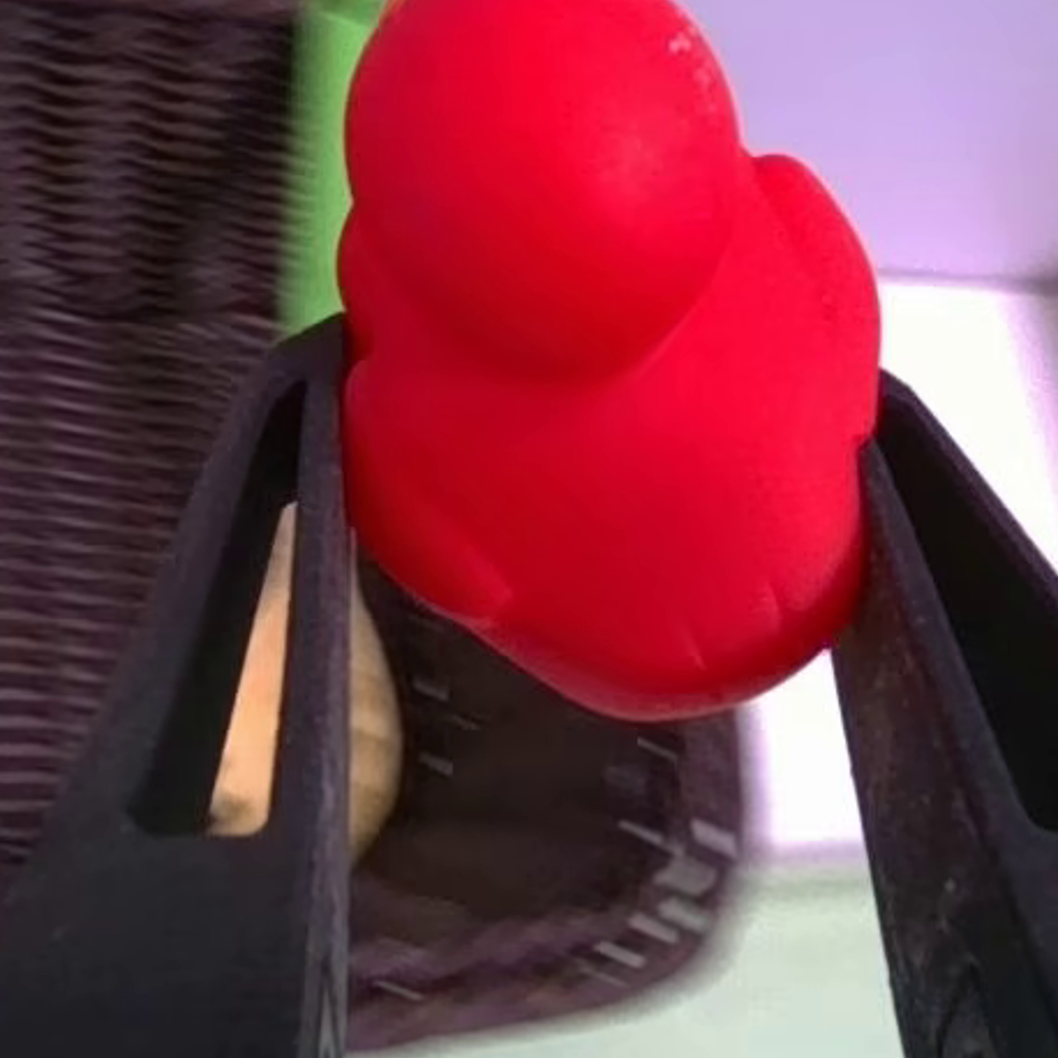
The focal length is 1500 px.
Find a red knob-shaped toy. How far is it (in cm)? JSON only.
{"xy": [594, 324], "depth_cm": 9.5}
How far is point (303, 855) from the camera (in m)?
0.073
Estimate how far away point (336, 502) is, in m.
0.099
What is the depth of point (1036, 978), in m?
0.068
